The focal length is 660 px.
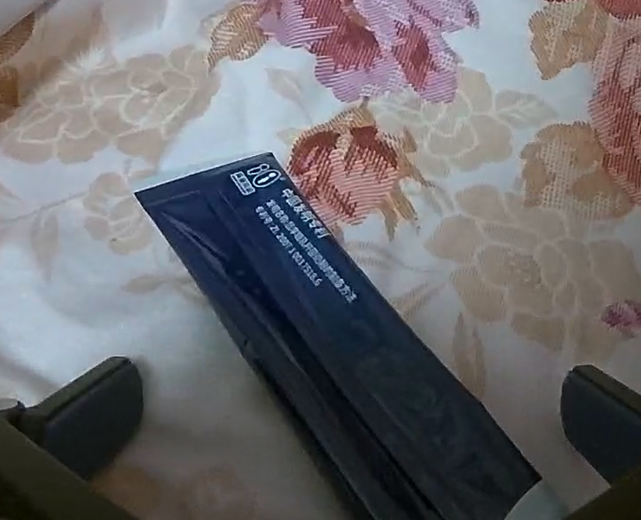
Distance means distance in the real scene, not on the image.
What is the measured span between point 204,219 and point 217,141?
36 mm

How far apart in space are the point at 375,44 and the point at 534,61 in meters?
0.059

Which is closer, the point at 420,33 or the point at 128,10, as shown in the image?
the point at 420,33

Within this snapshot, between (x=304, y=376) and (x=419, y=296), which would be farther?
(x=419, y=296)

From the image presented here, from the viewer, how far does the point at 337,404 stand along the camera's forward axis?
0.143m

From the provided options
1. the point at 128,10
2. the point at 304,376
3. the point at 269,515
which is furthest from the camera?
the point at 128,10

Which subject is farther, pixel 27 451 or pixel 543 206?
pixel 543 206

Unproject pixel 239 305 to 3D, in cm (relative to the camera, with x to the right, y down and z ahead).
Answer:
(-2.0, 1.1, 16.4)

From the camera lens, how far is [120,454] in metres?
0.130

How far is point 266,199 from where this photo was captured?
7.47 inches

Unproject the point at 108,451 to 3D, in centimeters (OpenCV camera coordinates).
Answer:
(-4.2, 3.8, 12.3)

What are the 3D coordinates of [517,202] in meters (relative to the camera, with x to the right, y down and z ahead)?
(0.062, -0.018, 0.204)

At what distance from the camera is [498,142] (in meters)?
0.219

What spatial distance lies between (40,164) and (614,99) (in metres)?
0.199

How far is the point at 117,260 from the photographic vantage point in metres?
0.177

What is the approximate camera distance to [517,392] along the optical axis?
15.6 cm

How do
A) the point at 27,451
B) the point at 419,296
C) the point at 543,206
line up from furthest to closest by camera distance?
the point at 543,206
the point at 419,296
the point at 27,451

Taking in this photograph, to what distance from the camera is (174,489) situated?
12.8 centimetres

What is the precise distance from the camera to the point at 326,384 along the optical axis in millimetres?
147

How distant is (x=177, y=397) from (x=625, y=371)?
0.115 metres

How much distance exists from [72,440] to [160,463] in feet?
0.090

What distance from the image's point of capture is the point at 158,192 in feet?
0.642

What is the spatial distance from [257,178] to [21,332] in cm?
8.3
